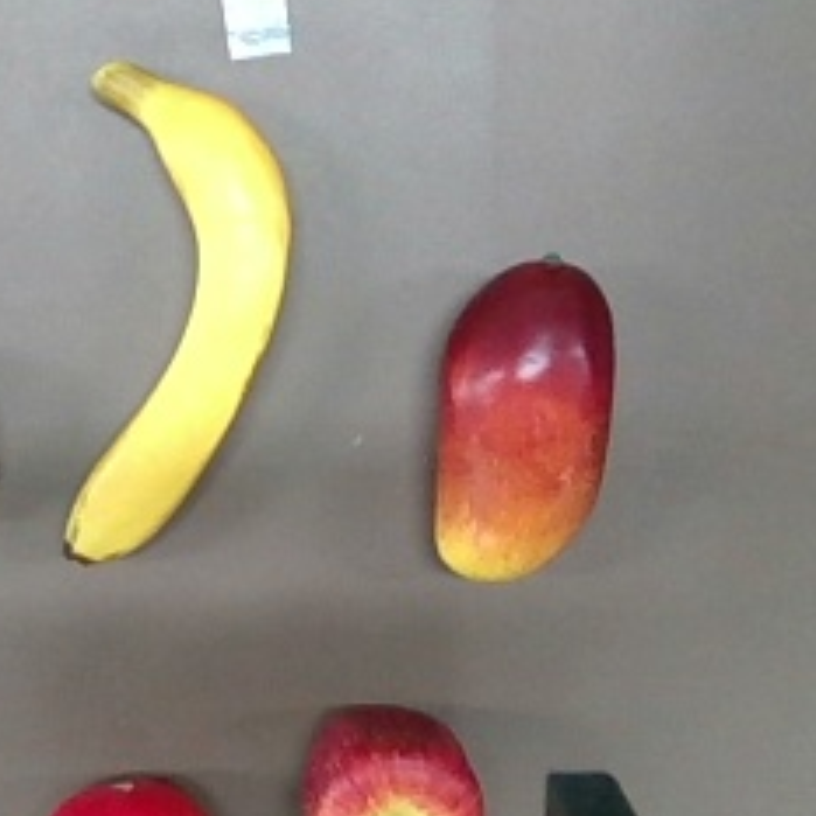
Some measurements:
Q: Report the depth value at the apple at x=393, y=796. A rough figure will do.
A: The apple at x=393, y=796 sits about 484 millimetres away.
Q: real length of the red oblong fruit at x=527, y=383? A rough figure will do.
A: around 115 millimetres
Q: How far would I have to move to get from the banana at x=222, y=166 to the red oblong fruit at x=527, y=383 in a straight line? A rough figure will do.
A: Straight line: 134 millimetres.
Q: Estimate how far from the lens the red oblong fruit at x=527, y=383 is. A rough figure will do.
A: Estimated at 478 millimetres.
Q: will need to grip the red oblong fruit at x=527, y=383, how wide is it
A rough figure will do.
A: That'd be about 59 millimetres.
